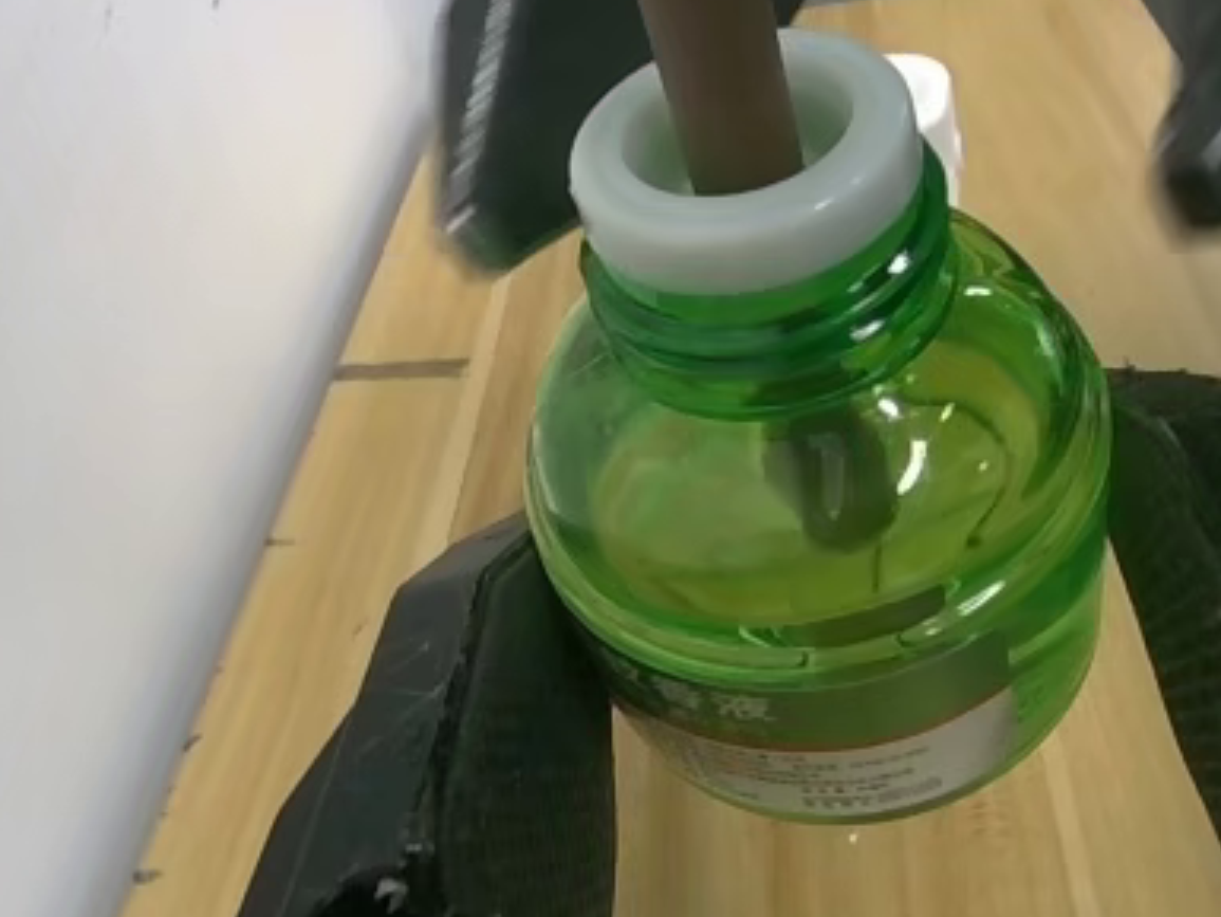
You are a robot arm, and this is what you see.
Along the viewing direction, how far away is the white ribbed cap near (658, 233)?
Estimated at 2.7 in.
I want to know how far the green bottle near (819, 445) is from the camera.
I'd estimate 3.0 in.
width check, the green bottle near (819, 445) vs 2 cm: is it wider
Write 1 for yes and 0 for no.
1
